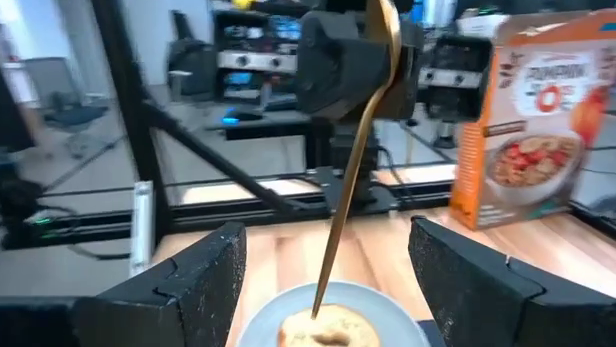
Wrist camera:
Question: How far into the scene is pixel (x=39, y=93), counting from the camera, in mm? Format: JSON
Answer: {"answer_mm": 3310}

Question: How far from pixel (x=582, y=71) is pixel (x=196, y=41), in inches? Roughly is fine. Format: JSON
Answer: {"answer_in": 153}

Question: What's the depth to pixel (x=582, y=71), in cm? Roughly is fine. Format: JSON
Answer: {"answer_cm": 47}

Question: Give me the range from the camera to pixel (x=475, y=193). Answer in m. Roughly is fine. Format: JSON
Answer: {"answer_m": 0.52}

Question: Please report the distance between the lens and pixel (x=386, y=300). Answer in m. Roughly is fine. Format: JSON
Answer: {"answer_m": 0.38}

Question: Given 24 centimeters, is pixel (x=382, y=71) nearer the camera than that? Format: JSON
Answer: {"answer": true}

